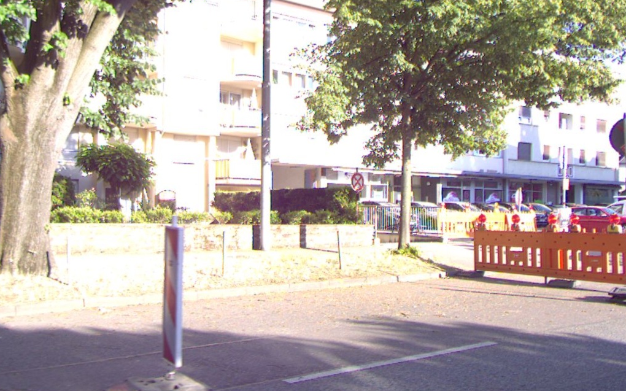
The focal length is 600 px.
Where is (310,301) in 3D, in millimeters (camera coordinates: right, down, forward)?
(-63, 1609, 9611)

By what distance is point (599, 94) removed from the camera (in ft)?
51.0

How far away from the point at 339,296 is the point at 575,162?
50652 millimetres

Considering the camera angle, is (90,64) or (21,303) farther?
(90,64)

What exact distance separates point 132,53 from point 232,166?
19.7 metres

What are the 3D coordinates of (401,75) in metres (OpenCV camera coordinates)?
(2.18, -2.91, 15.72)

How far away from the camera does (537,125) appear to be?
51.9 m

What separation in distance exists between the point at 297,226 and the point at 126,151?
9936 mm

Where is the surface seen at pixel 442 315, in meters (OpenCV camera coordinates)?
(1.74, 1.58, 8.65)

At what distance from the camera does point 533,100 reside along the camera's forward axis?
50.0ft

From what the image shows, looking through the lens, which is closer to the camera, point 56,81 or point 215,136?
point 56,81

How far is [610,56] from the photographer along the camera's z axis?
15233 millimetres

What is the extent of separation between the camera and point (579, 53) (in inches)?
557

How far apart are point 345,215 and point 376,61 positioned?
635 cm

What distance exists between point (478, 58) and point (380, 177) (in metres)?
24.9

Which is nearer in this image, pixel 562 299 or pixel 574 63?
pixel 562 299

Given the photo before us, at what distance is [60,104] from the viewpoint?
391 inches

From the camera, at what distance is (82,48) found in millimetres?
10296

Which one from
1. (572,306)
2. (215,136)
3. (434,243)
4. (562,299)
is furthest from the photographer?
(215,136)

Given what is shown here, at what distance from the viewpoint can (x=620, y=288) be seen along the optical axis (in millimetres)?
10693

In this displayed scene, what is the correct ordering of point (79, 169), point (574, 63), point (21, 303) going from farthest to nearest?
point (79, 169) → point (574, 63) → point (21, 303)

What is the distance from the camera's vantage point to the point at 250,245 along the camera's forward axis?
16.7 meters

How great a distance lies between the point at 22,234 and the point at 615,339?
858 cm
